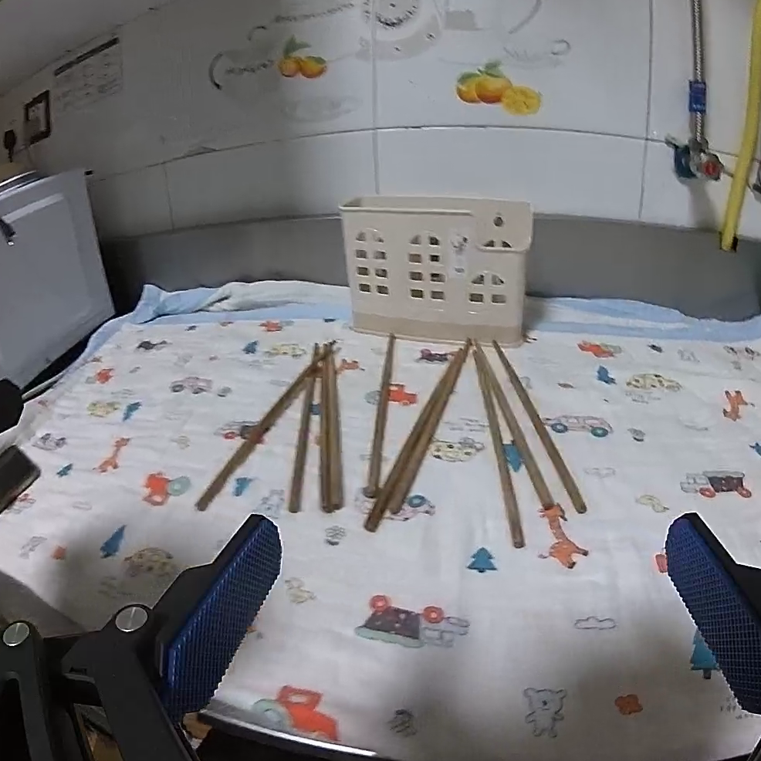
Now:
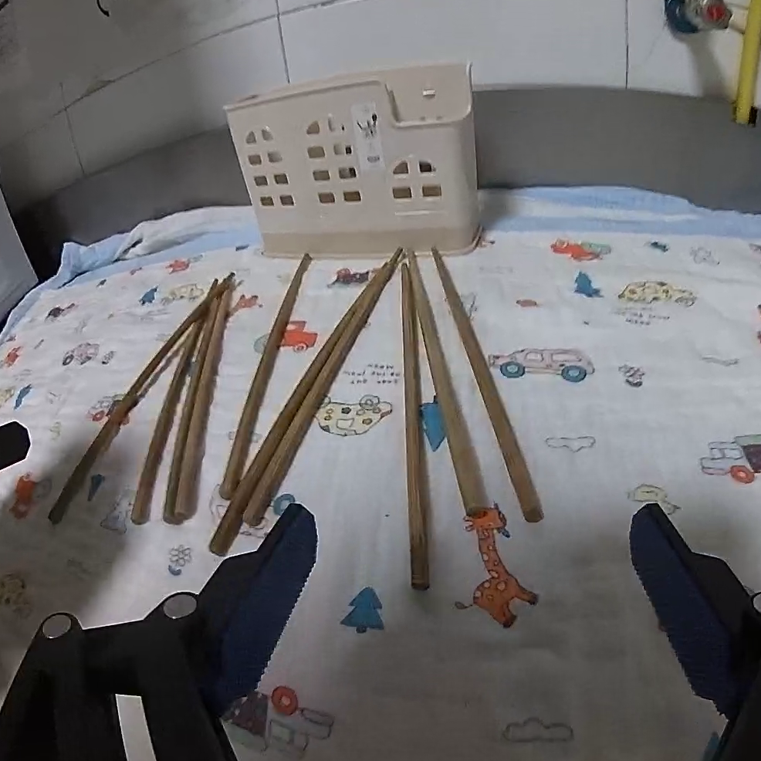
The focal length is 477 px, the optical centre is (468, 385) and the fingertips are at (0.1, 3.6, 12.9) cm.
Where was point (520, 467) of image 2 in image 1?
[571, 483]
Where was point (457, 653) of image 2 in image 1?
[542, 584]
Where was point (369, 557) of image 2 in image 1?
[481, 531]
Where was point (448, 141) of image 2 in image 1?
[515, 264]
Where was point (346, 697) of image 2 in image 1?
[476, 610]
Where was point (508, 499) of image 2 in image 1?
[565, 501]
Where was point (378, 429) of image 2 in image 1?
[476, 458]
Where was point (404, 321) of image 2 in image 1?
[482, 391]
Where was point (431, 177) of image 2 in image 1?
[499, 288]
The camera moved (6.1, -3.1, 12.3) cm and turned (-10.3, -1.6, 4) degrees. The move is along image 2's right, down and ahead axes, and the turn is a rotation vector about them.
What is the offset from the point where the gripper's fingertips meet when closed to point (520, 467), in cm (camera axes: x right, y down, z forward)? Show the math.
In image 1: (571, 483)
Lens distortion: small
With the camera's turn undone = (571, 483) rotated by (10.3, 1.6, -4) degrees = (587, 389)
Parallax in y = 389 - 467 = -78 px
Pixels from centre = 389 - 385 = 4 px
Depth = (focal length * move down - pixels from centre * move ahead) / parallax = (477 * (-3.1) - 4 * 12.3) / (-78) = (-1478.7 - 49.2) / (-78) = -1527.9 / (-78) = 19.6 cm
Right of the camera = (x - centre x) * depth / focal length = (520 - 468) * 19.6 / 477 = 2.1 cm
Down from the camera = (y - centre y) * depth / focal length = (467 - 385) * 19.6 / 477 = 3.4 cm
Offset = (right, down, depth) - fingertips = (2.1, 3.4, 19.6) - (0.1, 3.6, 12.9) = (2.0, -0.2, 6.7) cm
Is that point where the fingertips would close? no
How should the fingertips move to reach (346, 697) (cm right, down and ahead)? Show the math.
In image 1: (476, 610)
Lens distortion: too large to triangulate
Estimated depth: about 13.6 cm
Right of the camera: about -4.3 cm
Down from the camera: about 10.9 cm
Offset = (right, down, depth) - fingertips = (-4.3, 10.9, 13.6) - (0.1, 3.6, 12.9) = (-4.4, 7.3, 0.7) cm
Is that point where the fingertips would close? no
